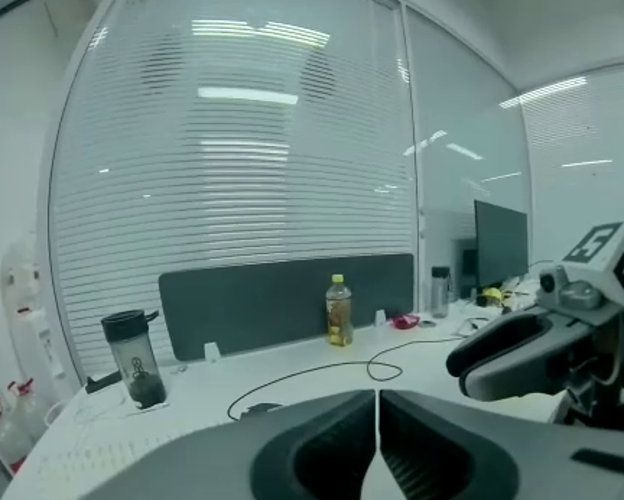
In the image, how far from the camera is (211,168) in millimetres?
613

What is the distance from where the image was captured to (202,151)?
1.988 feet

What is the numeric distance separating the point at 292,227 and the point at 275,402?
1.533 feet

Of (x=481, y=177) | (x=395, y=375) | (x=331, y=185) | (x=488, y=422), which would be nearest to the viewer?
(x=488, y=422)

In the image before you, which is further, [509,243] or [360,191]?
[509,243]

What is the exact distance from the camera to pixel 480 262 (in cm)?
70.2

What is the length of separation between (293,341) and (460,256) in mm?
836

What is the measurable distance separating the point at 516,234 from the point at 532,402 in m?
1.018

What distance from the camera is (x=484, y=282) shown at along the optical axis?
707 mm

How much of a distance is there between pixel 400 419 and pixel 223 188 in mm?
667

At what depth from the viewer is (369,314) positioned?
70.6cm

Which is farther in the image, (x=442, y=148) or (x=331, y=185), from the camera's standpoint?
(x=442, y=148)

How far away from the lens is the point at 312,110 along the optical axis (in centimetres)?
69.2

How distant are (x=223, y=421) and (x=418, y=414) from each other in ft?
1.380

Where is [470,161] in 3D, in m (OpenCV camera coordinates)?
(0.788, -0.501, 0.912)

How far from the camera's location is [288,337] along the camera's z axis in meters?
0.633

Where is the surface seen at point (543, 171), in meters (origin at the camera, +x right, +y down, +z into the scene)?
(1.690, -0.698, 1.036)

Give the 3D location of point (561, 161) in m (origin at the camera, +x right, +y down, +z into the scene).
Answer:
(1.730, -0.760, 0.894)

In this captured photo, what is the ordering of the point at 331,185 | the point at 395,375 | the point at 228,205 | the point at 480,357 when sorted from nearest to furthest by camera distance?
the point at 480,357
the point at 395,375
the point at 228,205
the point at 331,185

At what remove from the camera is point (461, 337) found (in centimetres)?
51.5

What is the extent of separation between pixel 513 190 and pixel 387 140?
42.74 inches

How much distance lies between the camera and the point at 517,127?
111.0cm
